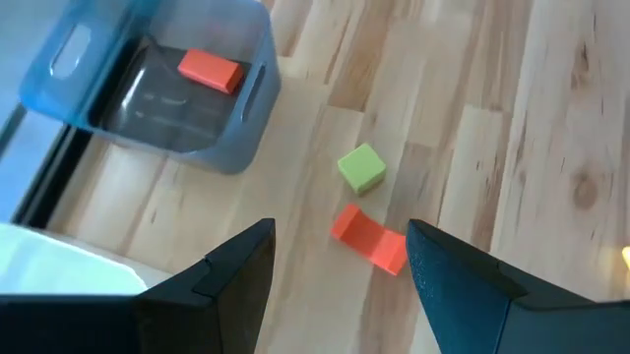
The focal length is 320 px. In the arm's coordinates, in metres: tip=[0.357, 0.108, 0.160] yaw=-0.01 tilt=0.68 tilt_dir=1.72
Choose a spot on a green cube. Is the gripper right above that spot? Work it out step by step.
Green cube: at (361, 168)
Where the gripper would land: (356, 265)
Error right in the image ~ 0.007 m
Error up in the image ~ 0.076 m
Image right, in the arm's axes = (cos(yaw), sin(yaw)) = (cos(-0.01), sin(-0.01)) = (1.000, -0.010)
Image up, in the arm's axes = (-sin(yaw), cos(yaw)) = (0.010, 1.000)
Move = error right * image right + error up * image up = 0.007 * (1.000, -0.010) + 0.076 * (0.010, 1.000) = (0.008, 0.076) m
New position = tip + move = (0.357, 0.108) + (0.008, 0.076) = (0.365, 0.184) m
Distance to move = sqrt(0.008**2 + 0.076**2) = 0.076 m
Lined up (within 0.02 m)? 0.076 >= 0.02, so no
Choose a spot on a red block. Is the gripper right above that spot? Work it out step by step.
Red block: at (369, 239)
Where the gripper would land: (356, 265)
Error right in the image ~ 0.012 m
Error up in the image ~ 0.019 m
Image right, in the arm's axes = (cos(yaw), sin(yaw)) = (cos(-0.01), sin(-0.01)) = (1.000, -0.010)
Image up, in the arm's axes = (-sin(yaw), cos(yaw)) = (0.010, 1.000)
Move = error right * image right + error up * image up = 0.012 * (1.000, -0.010) + 0.019 * (0.010, 1.000) = (0.012, 0.019) m
New position = tip + move = (0.357, 0.108) + (0.012, 0.019) = (0.369, 0.127) m
Distance to move = sqrt(0.012**2 + 0.019**2) = 0.022 m
Lined up (within 0.02 m)? 0.022 >= 0.02, so no
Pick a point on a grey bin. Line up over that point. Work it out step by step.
Grey bin: at (246, 138)
Where the gripper would land: (356, 265)
Error right in the image ~ -0.089 m
Error up in the image ~ 0.104 m
Image right, in the arm's axes = (cos(yaw), sin(yaw)) = (cos(-0.01), sin(-0.01)) = (1.000, -0.010)
Image up, in the arm's axes = (-sin(yaw), cos(yaw)) = (0.010, 1.000)
Move = error right * image right + error up * image up = -0.089 * (1.000, -0.010) + 0.104 * (0.010, 1.000) = (-0.088, 0.105) m
New position = tip + move = (0.357, 0.108) + (-0.088, 0.105) = (0.269, 0.213) m
Distance to move = sqrt((-0.088)**2 + 0.105**2) = 0.137 m
Lined up before moving (within 0.02 m)? 0.137 >= 0.02, so no
